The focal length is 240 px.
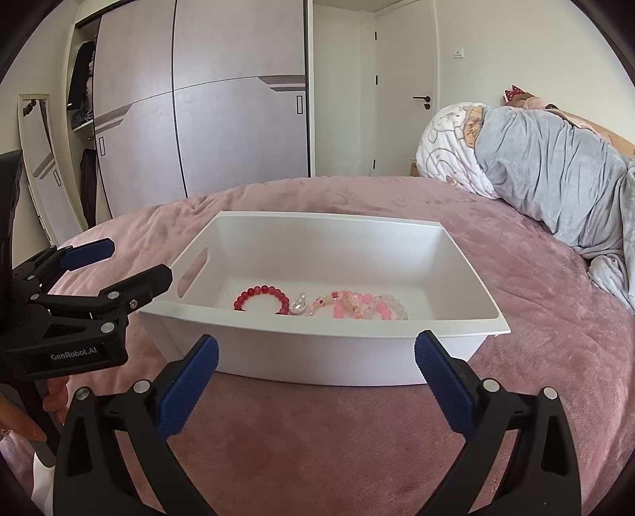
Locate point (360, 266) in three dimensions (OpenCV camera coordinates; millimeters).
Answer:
(57, 4, 315)

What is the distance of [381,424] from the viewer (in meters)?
0.17

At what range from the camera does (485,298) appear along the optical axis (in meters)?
0.17

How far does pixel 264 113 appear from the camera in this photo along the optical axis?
4.552 ft

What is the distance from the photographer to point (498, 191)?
0.67 m

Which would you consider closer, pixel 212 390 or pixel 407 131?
pixel 212 390

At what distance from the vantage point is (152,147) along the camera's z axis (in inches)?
48.38

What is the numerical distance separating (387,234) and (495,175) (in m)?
0.67

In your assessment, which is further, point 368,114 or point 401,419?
point 368,114

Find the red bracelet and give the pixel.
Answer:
(262,299)

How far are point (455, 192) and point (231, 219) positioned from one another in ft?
2.34

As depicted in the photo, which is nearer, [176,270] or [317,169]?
[176,270]

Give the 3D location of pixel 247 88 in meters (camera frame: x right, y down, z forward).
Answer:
(-0.461, -1.151, 1.249)

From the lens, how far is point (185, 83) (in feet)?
3.52

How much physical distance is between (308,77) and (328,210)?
1452mm

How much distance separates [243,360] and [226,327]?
0.05m

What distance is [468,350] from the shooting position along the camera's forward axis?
0.16m

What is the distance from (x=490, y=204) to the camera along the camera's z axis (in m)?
0.65
